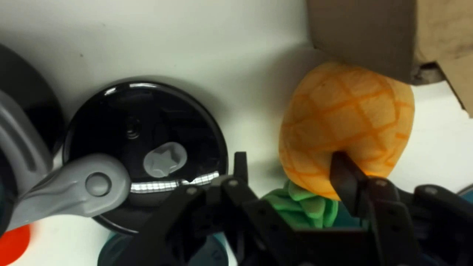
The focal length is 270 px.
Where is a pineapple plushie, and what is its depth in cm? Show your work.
Location: (343, 118)
Endpoints: (285, 111), (401, 153)
Size in pixels = sqrt((401 - 285)**2 + (153 - 111)**2) = 123 px
Actual size ~ 7.2 cm
Depth = focal length * actual size / size in pixels = 270 * 7.2 / 123 = 15.8 cm
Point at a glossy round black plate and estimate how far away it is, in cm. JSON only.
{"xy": [162, 118], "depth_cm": 19.1}
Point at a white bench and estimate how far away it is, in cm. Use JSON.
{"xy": [229, 41], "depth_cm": 18.6}
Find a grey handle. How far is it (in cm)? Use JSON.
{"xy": [75, 194], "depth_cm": 19.0}
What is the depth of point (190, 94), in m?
0.199
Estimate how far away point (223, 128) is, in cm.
21.5
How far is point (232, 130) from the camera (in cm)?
21.7
